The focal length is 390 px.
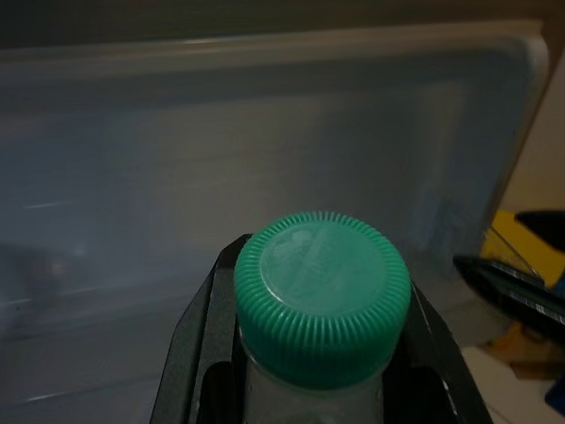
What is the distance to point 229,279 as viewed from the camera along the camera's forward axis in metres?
0.079

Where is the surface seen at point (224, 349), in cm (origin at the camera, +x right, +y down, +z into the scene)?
(-1.0, 2.4, 6.8)

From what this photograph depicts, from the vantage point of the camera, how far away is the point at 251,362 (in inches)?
2.77

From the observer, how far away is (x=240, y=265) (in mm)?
69

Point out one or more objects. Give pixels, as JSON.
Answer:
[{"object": "green-capped clear bottle", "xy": [323, 309]}]

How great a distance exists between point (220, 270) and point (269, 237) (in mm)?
15

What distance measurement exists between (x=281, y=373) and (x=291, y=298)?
0.044ft

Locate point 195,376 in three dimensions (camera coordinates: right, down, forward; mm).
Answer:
(-15, 28, 66)

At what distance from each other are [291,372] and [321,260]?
0.063 feet

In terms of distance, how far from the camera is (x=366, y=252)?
2.76 inches

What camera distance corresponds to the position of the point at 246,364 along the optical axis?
72 mm

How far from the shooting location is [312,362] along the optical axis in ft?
0.199

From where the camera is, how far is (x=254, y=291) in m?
0.064

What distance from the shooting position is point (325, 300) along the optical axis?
0.205 ft
